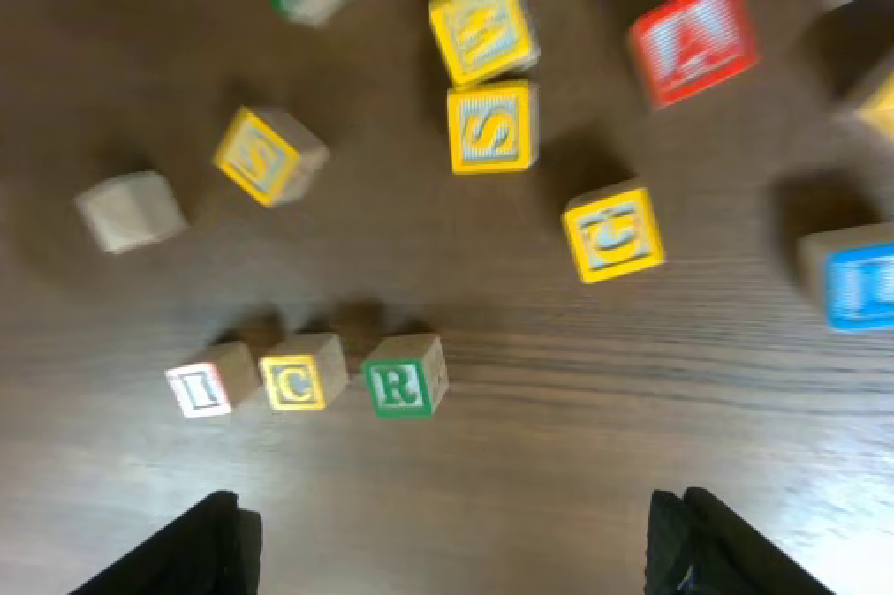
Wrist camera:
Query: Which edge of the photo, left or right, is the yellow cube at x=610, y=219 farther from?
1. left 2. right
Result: 1
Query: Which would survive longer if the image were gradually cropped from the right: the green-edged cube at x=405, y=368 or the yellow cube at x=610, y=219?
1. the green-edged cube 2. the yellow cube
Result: 1
